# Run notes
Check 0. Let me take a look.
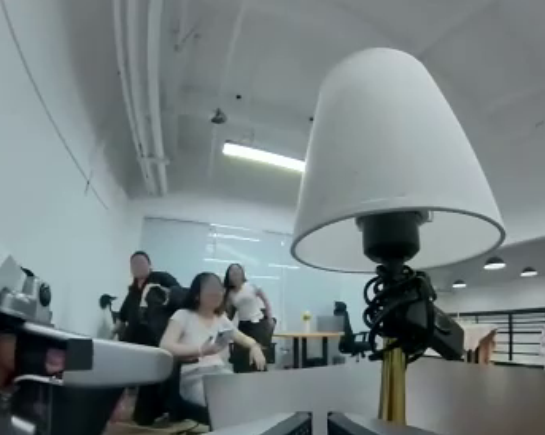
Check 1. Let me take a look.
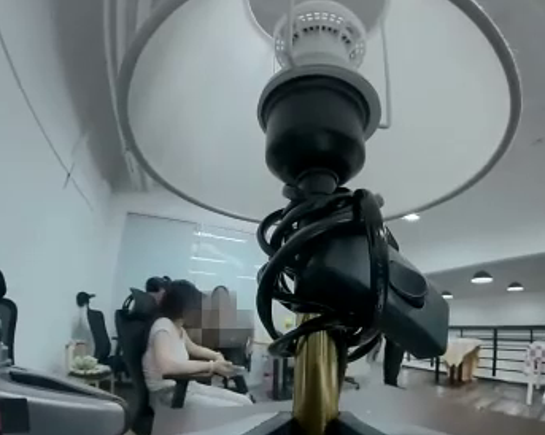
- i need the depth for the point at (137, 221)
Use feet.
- 11.7 feet
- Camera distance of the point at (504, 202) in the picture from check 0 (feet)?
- 10.8 feet
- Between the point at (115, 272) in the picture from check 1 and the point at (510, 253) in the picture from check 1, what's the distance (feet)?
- 21.1 feet
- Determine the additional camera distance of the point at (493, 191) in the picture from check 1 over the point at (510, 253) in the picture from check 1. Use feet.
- 1.6 feet
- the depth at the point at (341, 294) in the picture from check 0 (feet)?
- 13.3 feet
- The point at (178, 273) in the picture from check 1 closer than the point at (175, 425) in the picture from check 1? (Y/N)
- N
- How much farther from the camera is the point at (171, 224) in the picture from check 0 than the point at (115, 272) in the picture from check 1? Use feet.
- 1.8 feet
